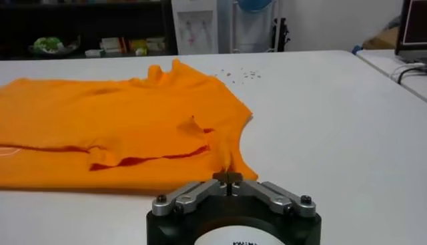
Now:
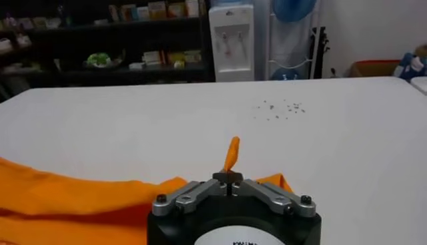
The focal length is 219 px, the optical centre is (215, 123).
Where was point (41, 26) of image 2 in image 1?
out of view
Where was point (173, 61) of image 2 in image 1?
[135, 49]
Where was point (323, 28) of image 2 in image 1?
[284, 19]
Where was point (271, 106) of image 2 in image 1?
[228, 74]
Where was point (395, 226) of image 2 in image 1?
[339, 163]
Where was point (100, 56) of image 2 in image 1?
[49, 40]
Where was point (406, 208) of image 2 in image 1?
[349, 149]
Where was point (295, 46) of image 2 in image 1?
[258, 36]
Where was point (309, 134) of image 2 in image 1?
[263, 95]
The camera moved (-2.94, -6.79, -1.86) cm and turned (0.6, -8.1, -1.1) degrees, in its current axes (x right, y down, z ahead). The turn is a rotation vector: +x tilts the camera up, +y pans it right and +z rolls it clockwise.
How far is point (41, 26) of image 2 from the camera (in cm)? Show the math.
In image 1: out of view, so can't triangulate
Depth by eye ≈ 192.7 cm
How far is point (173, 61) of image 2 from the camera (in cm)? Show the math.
In image 1: (135, 49)
Lens distortion: small
With the camera's turn undone = (135, 49) rotated by (-0.6, 8.1, 1.1) degrees = (170, 53)
Parallax in y = 53 - 61 = -8 px, too small to triangulate
Depth by eye ≈ 192.5 cm
